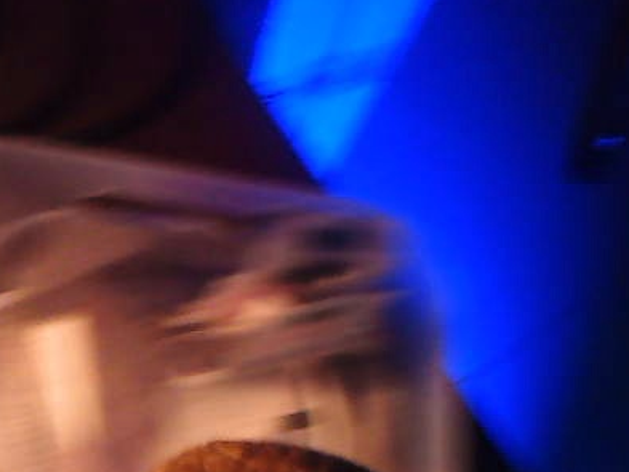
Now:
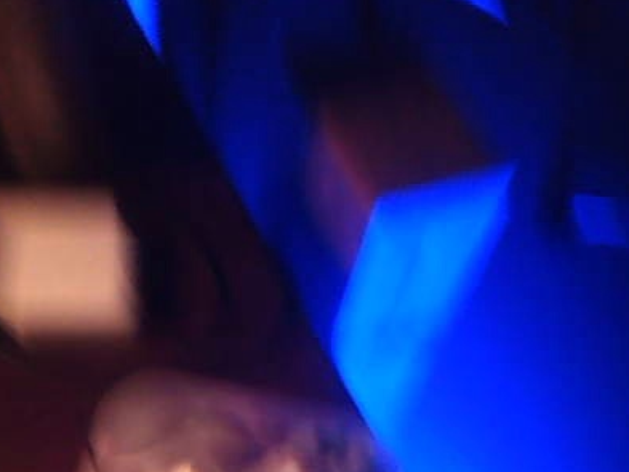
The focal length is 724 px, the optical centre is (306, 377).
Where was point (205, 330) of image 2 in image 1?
[58, 59]
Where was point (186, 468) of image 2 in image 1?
[51, 310]
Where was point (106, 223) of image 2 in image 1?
out of view
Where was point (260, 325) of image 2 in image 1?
[150, 49]
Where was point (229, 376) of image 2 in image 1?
[110, 139]
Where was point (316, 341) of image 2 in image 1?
[245, 76]
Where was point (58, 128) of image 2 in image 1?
out of view
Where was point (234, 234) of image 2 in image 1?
out of view
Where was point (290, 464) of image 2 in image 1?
[255, 293]
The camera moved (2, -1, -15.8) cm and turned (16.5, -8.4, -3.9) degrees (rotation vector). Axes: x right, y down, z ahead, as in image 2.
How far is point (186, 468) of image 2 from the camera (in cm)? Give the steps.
Match in image 1: (51, 310)
Lens distortion: small
With the camera's turn undone = (51, 310) rotated by (-16.5, 8.4, 3.9) degrees = (161, 506)
Disparity in y = 506 - 468 = 38 px
Pixels from centre = 506 - 377 = 129 px
Depth = (focal length · move down - pixels from centre · move ahead) / disparity = (724 · (-1) - 129 · (-15.8)) / 38 = (-724 - (-2038.2)) / 38 = 1314.2 / 38 = 34.6 cm
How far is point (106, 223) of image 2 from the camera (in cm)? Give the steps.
Match in image 1: out of view, so can't triangulate
Depth ≈ 45.9 cm
